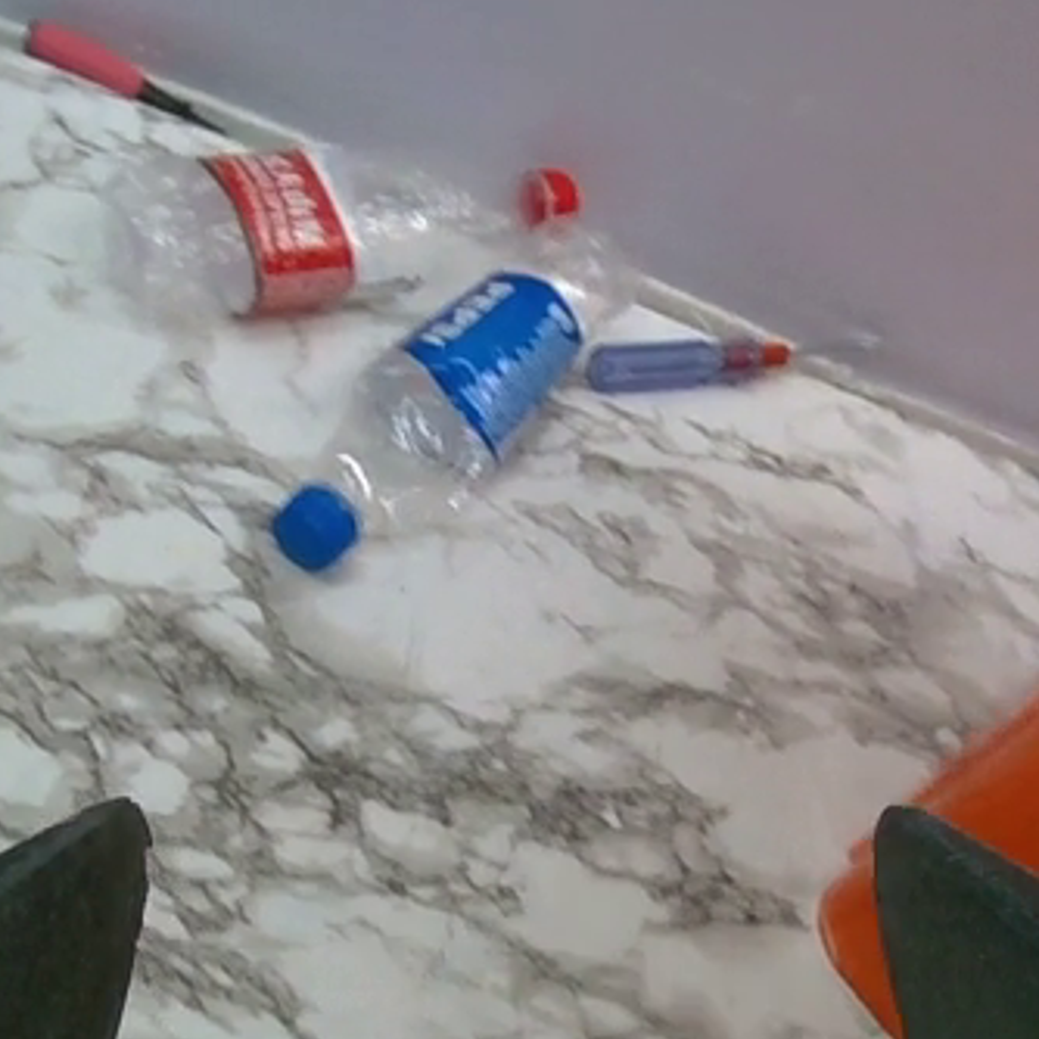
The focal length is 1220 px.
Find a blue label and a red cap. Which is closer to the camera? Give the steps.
Blue label: at (496, 353), depth: about 52.0 cm
Red cap: at (549, 197), depth: about 60.3 cm
Compare the depths: 52.0 < 60.3
Answer: blue label
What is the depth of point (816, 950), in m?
0.487
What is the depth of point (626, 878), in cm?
47.1
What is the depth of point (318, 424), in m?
0.526
